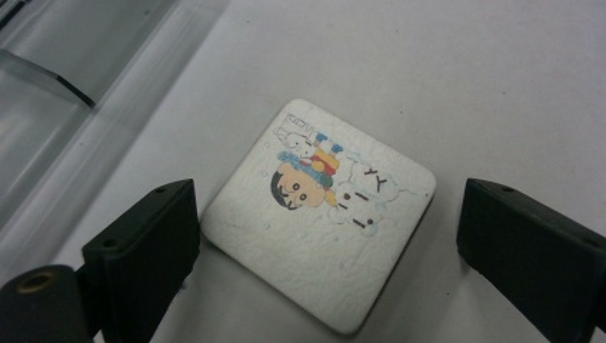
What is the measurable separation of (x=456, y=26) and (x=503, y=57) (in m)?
0.023

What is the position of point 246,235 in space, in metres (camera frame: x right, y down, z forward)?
(-0.019, 0.021, 0.102)

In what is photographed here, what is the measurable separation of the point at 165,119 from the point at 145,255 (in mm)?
68

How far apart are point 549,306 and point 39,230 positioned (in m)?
0.146

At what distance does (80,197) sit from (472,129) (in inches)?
5.59

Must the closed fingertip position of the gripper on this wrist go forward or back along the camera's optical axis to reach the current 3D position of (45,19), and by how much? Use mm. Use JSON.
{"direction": "forward", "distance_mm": 19}

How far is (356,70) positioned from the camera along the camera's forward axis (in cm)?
12.2

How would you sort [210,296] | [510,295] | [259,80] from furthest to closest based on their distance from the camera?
[259,80]
[210,296]
[510,295]

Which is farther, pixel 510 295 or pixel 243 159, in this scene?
pixel 243 159

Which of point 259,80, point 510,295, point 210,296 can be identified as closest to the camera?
point 510,295

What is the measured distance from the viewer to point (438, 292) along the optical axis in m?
0.096

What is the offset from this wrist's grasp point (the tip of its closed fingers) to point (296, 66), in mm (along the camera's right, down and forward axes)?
(-12, -49, 9)

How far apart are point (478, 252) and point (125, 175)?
11.5 centimetres

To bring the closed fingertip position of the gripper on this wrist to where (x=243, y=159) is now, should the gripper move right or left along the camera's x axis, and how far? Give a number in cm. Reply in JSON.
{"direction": "left", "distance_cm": 3.1}

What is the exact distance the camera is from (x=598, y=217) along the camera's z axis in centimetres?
10.2

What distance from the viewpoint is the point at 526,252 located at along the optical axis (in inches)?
2.62

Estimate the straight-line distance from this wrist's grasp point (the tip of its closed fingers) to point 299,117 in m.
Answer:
0.029

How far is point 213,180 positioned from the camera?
0.357 feet

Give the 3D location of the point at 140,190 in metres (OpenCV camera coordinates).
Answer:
(-0.057, 0.007, 0.108)

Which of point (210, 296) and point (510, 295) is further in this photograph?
point (210, 296)

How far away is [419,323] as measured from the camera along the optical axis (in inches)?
3.67

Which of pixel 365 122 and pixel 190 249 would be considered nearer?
pixel 190 249

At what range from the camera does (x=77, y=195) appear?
108mm

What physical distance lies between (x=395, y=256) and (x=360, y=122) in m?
0.049

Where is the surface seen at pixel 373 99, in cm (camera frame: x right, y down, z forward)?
(2.7, -2.7, 11.7)

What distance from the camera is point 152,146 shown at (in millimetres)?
113

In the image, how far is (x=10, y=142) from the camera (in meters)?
0.115
